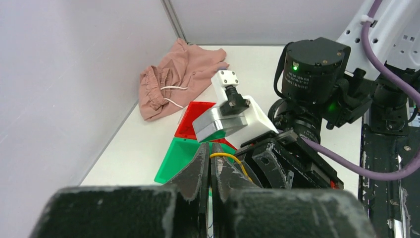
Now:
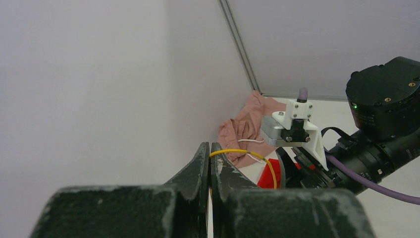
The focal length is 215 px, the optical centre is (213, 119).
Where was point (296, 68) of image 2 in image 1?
[220, 11]
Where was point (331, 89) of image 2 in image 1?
[253, 34]
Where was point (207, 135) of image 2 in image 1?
[126, 84]
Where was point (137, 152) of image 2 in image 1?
[32, 105]
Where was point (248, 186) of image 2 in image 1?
on the gripper
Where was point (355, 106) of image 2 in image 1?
moved
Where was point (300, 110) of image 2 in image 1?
moved
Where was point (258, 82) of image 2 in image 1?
[183, 29]
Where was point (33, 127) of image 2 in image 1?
out of view
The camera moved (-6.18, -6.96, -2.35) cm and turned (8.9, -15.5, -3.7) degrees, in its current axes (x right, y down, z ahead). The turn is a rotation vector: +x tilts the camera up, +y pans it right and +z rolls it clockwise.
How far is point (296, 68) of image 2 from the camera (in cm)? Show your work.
Same point in image 1: (220, 11)
Lens distortion: small
With the camera's turn undone = (220, 11) rotated by (-8.9, 15.5, 3.7) degrees = (284, 49)
Parallax in y = 49 - 68 = -19 px
Pixels from centre = 49 - 119 = -70 px
Depth = (focal length * move down - pixels from centre * move ahead) / parallax = (215 * (-6.96) - (-70) * (-2.35)) / (-19) = (-1496.4 - 164.5) / (-19) = -1660.9 / (-19) = 87.4 cm
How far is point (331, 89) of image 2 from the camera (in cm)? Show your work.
Same point in image 1: (253, 34)
Lens distortion: small
With the camera's turn undone = (253, 34) rotated by (-8.9, 15.5, 3.7) degrees = (319, 70)
Parallax in y = 70 - 89 = -19 px
Pixels from centre = 70 - 119 = -49 px
Depth = (focal length * move down - pixels from centre * move ahead) / parallax = (215 * (-6.96) - (-49) * (-2.35)) / (-19) = (-1496.4 - 115.15) / (-19) = -1611.55 / (-19) = 84.8 cm
